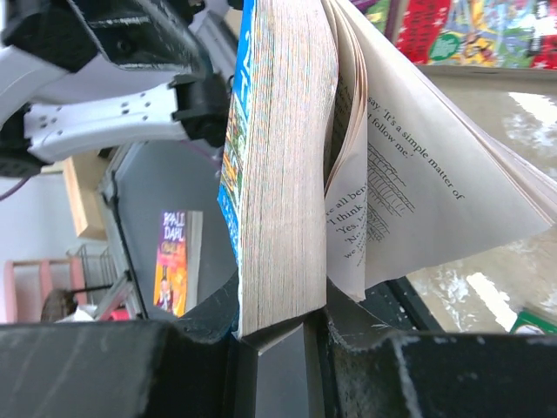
Relative to the camera, the point at (101,122) sits at a depth of 43.1 centimetres.
Between the point at (24,40) and the point at (40,108), the one that comes first in depth is the point at (24,40).
The range from the camera to the point at (535,178) is 11.1 centimetres.
distance from the point at (387,282) to the point at (535,178) is roughly 31.6 centimetres
From the viewpoint of this photo, the point at (387,282) is 41.0 centimetres away.
With the point at (258,170) set to zero depth, the point at (36,264) sits at 178.7 centimetres.
